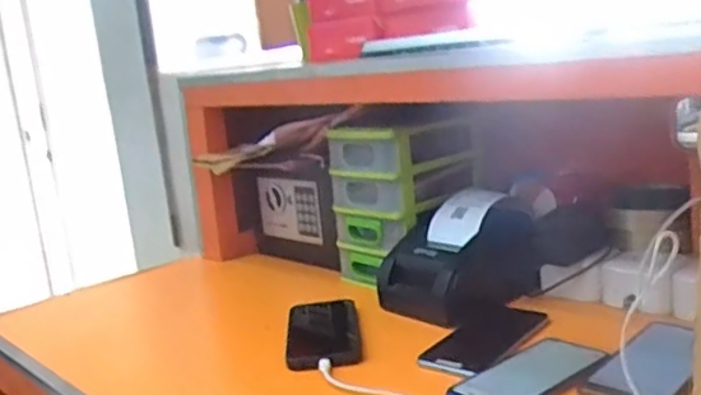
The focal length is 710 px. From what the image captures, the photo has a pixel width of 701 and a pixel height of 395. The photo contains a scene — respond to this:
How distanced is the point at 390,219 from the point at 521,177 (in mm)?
223

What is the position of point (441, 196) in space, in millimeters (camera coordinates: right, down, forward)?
(129, -1, 1010)

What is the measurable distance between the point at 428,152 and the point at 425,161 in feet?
0.045

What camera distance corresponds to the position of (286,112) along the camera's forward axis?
124.7 centimetres

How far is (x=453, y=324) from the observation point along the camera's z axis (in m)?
0.848

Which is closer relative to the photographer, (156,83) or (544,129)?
(544,129)

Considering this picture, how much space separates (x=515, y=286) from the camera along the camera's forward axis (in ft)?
2.981

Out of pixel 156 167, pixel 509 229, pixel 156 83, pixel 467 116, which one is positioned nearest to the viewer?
pixel 509 229

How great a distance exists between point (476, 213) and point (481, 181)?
152mm

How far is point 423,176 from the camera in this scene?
101.7 centimetres

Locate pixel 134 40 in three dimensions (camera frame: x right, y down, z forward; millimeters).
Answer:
(-658, -479, 2166)

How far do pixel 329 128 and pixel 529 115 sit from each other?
0.287 m

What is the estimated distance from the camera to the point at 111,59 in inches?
84.82

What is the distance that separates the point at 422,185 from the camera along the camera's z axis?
1.020 meters

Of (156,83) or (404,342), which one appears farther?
(156,83)

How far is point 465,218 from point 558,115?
0.776ft

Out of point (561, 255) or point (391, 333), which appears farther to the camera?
point (561, 255)

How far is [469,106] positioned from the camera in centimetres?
100.3

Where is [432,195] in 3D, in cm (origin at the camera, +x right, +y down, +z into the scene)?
(12.0, -0.3, 103.6)

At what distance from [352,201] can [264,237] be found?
0.282 meters

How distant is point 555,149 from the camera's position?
103.0cm

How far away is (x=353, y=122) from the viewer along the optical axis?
0.986 meters

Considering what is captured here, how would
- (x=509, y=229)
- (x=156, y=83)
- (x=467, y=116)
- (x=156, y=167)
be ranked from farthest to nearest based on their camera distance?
(x=156, y=167)
(x=156, y=83)
(x=467, y=116)
(x=509, y=229)
